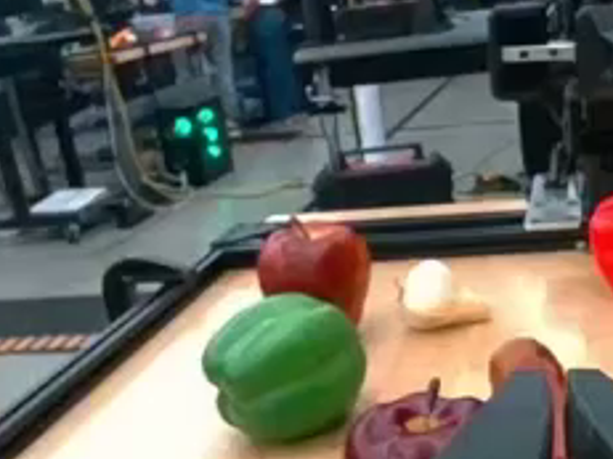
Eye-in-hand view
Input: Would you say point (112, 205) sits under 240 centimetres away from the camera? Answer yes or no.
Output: no
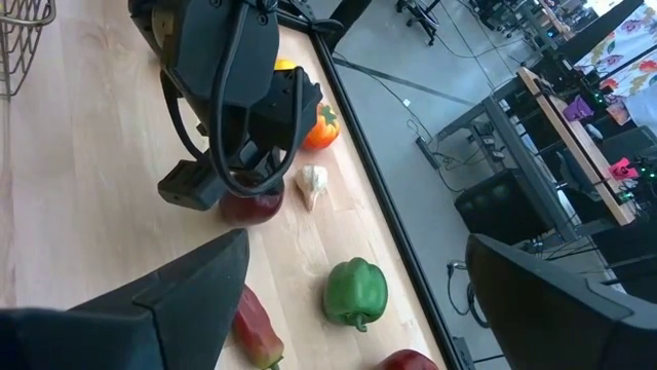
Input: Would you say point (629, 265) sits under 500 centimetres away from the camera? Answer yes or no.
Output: yes
